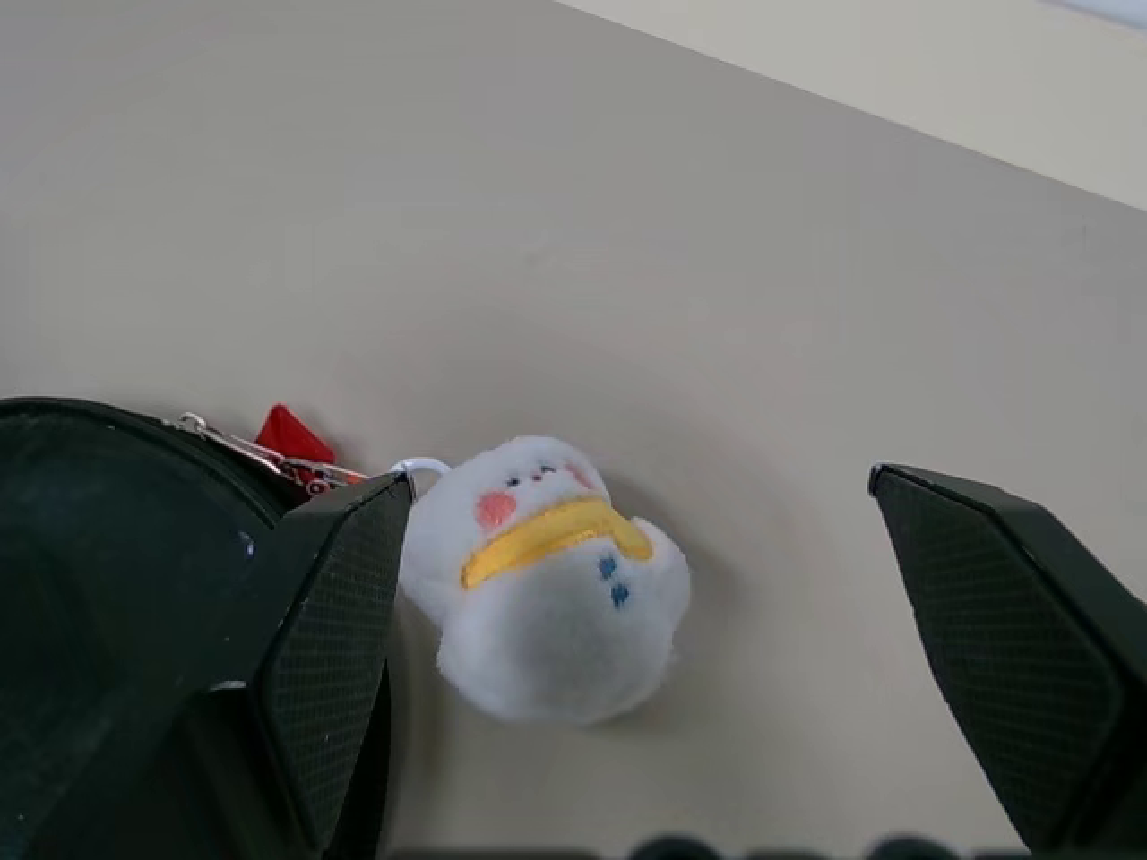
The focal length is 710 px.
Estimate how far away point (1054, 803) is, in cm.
6.7
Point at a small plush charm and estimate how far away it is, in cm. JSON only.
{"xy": [542, 601], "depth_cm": 13.5}
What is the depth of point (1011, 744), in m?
0.074
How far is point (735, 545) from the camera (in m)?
0.178
